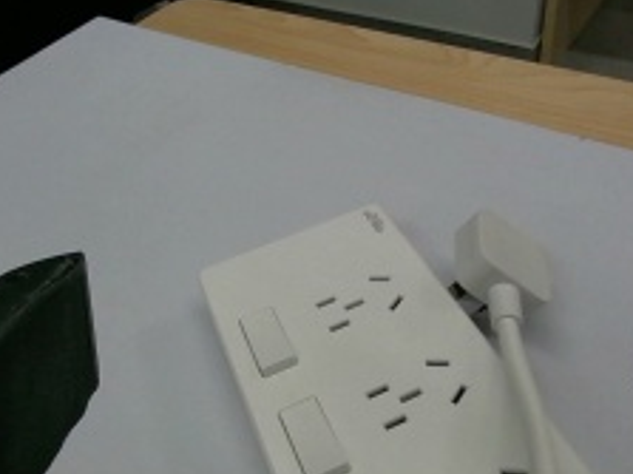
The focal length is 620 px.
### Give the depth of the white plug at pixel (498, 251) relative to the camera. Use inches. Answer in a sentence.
The estimated depth of the white plug at pixel (498, 251) from the camera is 9.0 inches.

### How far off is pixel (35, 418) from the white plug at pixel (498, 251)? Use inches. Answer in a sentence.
The white plug at pixel (498, 251) and pixel (35, 418) sit about 7.2 inches from each other.

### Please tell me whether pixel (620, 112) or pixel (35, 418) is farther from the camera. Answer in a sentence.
Ranking pixel (620, 112) and pixel (35, 418) by depth, the farther comes out as pixel (620, 112).

